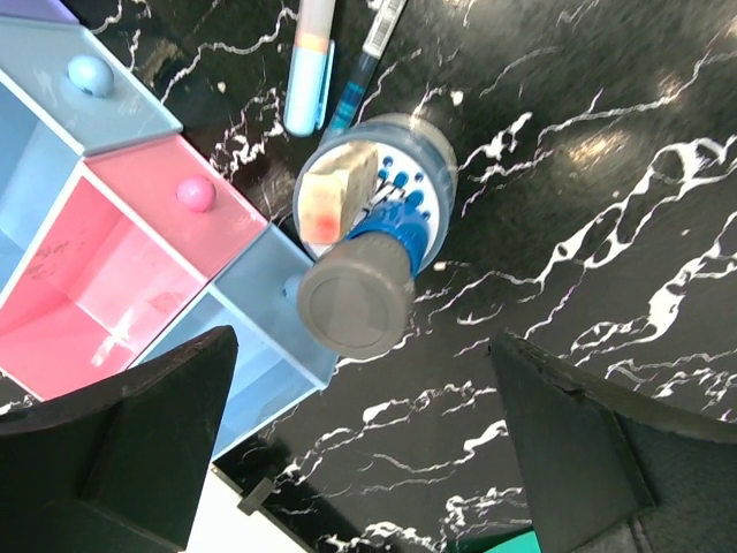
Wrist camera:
If I'm looking through this camera, how far away is pixel (435, 114)? A rough figure will do. Tell me briefly.
Pixel (435, 114) sits about 0.22 meters away.

If I'm looking through this camera, how far away is pixel (181, 296)? A rough figure will do. Tell me briefly.
Pixel (181, 296) sits about 0.31 meters away.

If I'm looking through this camera, how far away is pixel (223, 29)? A rough figure will do. Tell me briefly.
Pixel (223, 29) sits about 0.23 meters away.

If I'm looking through this camera, how far away is pixel (373, 90)? A rough figure will do. Tell me briefly.
Pixel (373, 90) sits about 0.23 meters away.

If I'm looking through this camera, how far away is pixel (252, 318)? A rough figure will do. Tell me briefly.
Pixel (252, 318) sits about 0.21 meters away.

If I'm looking through this camera, how far away is pixel (358, 152)? A rough figure will do. Tell me briefly.
Pixel (358, 152) sits about 0.15 meters away.

